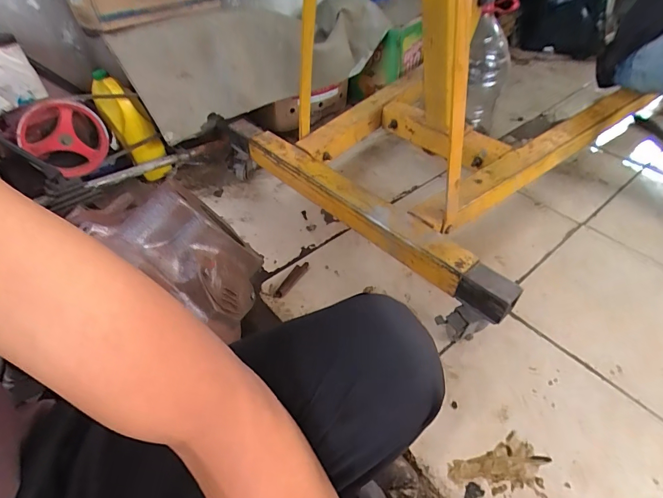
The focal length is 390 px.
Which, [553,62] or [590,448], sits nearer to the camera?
[590,448]

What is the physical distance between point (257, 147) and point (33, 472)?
0.892m

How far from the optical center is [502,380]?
76.3cm

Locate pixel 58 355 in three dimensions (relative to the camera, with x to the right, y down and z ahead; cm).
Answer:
(-13.1, 5.1, 18.7)

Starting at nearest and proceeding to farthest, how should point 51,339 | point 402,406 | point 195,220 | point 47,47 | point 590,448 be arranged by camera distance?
point 51,339 < point 402,406 < point 195,220 < point 590,448 < point 47,47

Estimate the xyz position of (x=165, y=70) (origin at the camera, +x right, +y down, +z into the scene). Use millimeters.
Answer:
(-464, -499, 1091)

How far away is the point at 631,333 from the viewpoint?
841mm

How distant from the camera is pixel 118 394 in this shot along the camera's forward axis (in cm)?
20.2

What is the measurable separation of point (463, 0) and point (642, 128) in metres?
1.488

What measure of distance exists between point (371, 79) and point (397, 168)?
60.2cm

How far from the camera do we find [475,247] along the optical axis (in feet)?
3.277

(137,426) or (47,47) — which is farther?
(47,47)

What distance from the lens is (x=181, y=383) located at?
21.6cm

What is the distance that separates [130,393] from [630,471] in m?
0.813

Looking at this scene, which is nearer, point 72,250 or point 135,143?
point 72,250

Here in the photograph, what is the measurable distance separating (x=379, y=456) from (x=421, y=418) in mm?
47

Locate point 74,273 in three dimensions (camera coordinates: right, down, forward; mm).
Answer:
(-127, 12, 193)

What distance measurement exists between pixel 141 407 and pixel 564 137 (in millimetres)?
1204

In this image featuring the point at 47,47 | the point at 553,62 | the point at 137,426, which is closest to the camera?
the point at 137,426

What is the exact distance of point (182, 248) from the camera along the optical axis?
1.915 ft

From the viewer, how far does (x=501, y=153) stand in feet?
3.369

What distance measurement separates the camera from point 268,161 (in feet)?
3.516

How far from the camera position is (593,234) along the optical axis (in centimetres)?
105.1
